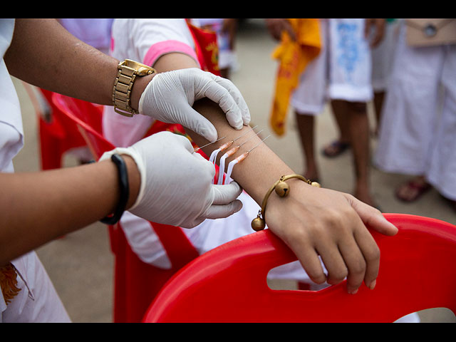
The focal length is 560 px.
Give me the range from the camera to the black beaded bracelet seen at (122,191). Answer: About 60cm.
Give me the range from the camera to the spot at pixel (3,284). Answer: About 72cm.
Give me the range from the camera to the white latex glove seen at (177,183). Answer: About 64cm.
Give me the range from the camera to the gold wristwatch. Answer: About 80cm.
